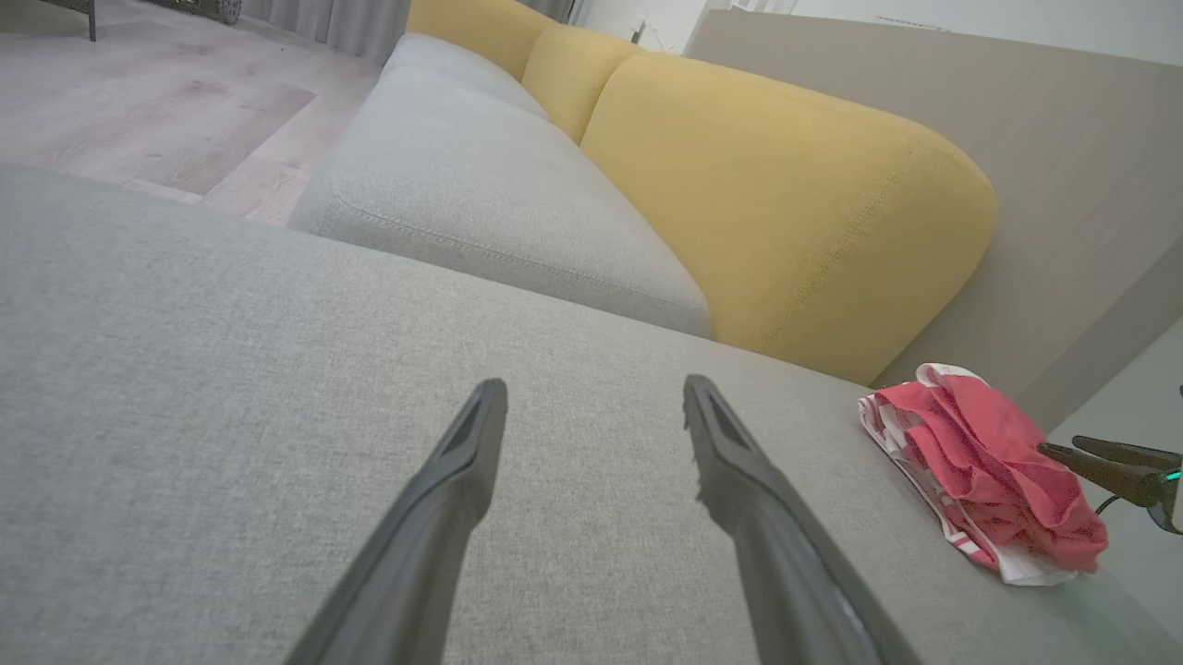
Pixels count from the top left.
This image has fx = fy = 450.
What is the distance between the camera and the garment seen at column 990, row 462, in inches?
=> 12 inches.
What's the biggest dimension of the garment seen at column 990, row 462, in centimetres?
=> 19 centimetres.
